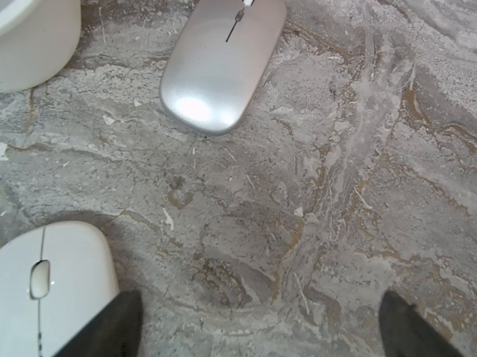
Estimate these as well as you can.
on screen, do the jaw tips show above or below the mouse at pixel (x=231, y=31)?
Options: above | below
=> below
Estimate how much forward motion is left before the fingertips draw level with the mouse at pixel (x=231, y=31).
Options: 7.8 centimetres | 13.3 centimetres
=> 13.3 centimetres
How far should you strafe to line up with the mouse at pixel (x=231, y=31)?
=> left by 2.0 centimetres
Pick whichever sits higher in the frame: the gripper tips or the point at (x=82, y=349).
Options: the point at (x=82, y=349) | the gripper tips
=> the gripper tips
